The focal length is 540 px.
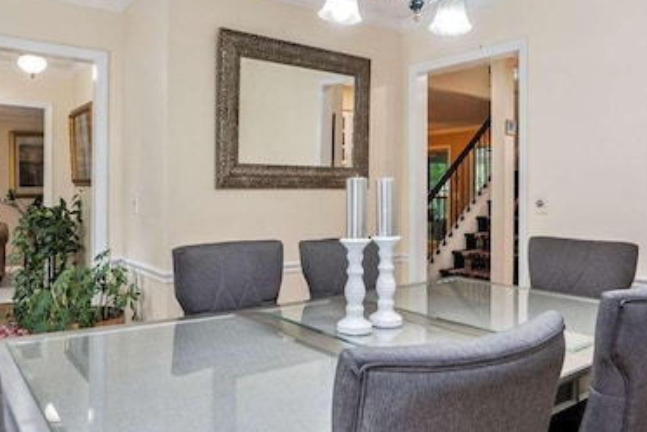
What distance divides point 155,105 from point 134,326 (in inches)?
65.1

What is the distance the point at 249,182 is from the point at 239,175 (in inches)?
3.5

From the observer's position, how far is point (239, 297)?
2351 millimetres

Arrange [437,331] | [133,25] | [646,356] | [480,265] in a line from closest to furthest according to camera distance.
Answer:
[646,356] → [437,331] → [133,25] → [480,265]

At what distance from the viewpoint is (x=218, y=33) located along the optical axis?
3.14 meters

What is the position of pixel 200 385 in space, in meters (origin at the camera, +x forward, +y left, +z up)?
(1.32, 0.30, -0.40)

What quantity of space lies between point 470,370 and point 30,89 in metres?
5.91

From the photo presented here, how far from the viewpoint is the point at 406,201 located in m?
4.11

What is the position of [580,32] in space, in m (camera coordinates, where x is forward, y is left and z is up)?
(2.99, -1.44, 1.03)

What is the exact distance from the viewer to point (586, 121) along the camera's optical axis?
299 centimetres

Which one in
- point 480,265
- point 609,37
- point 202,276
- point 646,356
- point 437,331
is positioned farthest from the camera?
point 480,265

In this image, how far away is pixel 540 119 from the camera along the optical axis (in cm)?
320

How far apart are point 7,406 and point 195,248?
1.13 meters

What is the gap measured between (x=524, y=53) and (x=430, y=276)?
3431 millimetres

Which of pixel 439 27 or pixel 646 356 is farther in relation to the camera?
pixel 439 27

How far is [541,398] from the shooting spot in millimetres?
902

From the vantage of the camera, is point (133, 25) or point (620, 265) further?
point (133, 25)

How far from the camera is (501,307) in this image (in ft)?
7.26

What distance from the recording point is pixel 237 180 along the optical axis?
328 centimetres

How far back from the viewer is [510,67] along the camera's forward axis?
4691 mm

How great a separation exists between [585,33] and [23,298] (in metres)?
3.93

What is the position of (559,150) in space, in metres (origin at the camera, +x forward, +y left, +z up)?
(3.12, -1.36, 0.38)

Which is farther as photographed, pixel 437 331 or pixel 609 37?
pixel 609 37
